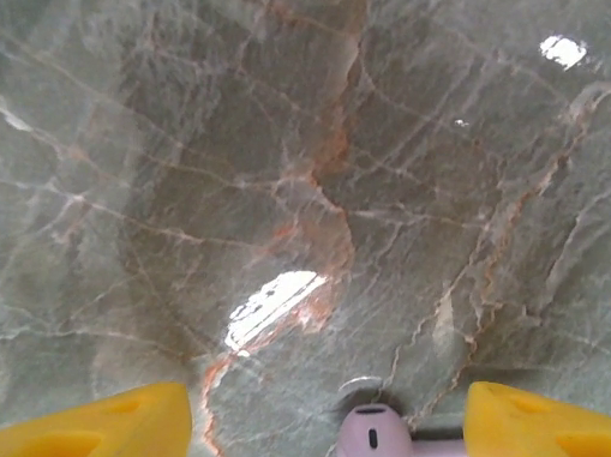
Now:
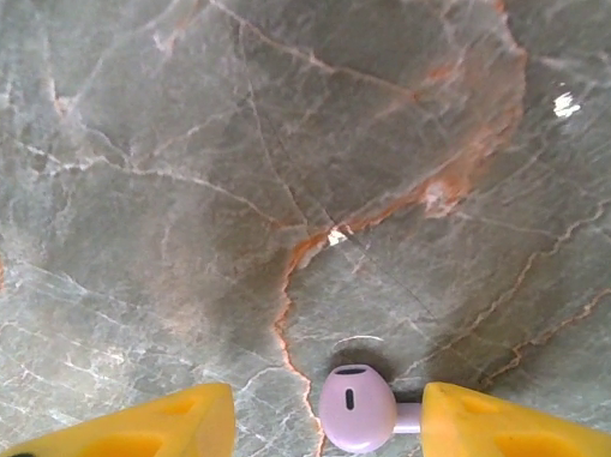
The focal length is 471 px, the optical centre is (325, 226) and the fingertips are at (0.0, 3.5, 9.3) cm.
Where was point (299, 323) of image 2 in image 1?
[225, 431]
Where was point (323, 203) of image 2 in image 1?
[219, 335]
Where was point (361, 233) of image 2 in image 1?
[256, 353]
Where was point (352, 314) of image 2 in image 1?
[267, 417]
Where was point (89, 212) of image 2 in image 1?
[22, 371]
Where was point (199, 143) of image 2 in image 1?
[107, 305]
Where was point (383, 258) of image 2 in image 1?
[280, 369]
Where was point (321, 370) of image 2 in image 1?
out of view
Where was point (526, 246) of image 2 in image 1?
[390, 343]
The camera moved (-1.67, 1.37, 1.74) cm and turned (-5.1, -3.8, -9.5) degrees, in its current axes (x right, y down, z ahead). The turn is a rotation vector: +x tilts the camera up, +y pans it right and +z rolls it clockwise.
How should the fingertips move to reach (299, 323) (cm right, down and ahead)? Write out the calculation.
In image 1: (225, 431)
Lens distortion: small
Corrected for the turn = (225, 431) rotated by (5.1, 3.8, 9.5) degrees = (232, 365)
Shift in x = 232 - 299 = -67 px
Pixels from centre = 232 - 325 = -93 px
Depth = (focal length × move right - pixels from centre × move ahead) / shift = (471 × (-1.67) - (-93) × 1.74) / (-67) = (-786.57 - (-161.82)) / (-67) = -624.75 / (-67) = 9.3 cm
Right of the camera = (x - centre x) × depth / focal length = (299 - 325) × 9.3 / 471 = -0.5 cm
Down from the camera = (y - centre y) × depth / focal length = (323 - 226) × 9.3 / 471 = 1.9 cm
Offset = (right, down, depth) - fingertips = (-0.5, 1.9, 9.3) - (0.0, 3.5, 9.3) = (-0.5, -1.6, 0.0) cm
Is that point where the fingertips would close? maybe
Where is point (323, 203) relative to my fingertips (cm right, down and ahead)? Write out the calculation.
In image 1: (219, 335)
Lens distortion: small
Corrected for the turn = (219, 335) rotated by (5.1, 3.8, 9.5) degrees = (240, 275)
Shift in x = 240 - 323 = -83 px
Pixels from centre = 240 - 325 = -85 px
Depth = (focal length × move right - pixels from centre × move ahead) / shift = (471 × (-1.67) - (-85) × 1.74) / (-83) = (-786.57 - (-147.9)) / (-83) = -638.67 / (-83) = 7.7 cm
Right of the camera = (x - centre x) × depth / focal length = (323 - 325) × 7.7 / 471 = 0.0 cm
Down from the camera = (y - centre y) × depth / focal length = (203 - 226) × 7.7 / 471 = -0.4 cm
Offset = (right, down, depth) - fingertips = (0.0, -0.4, 7.7) - (0.0, 3.5, 9.3) = (0.0, -3.9, -1.6) cm
Is that point where the fingertips would close? no
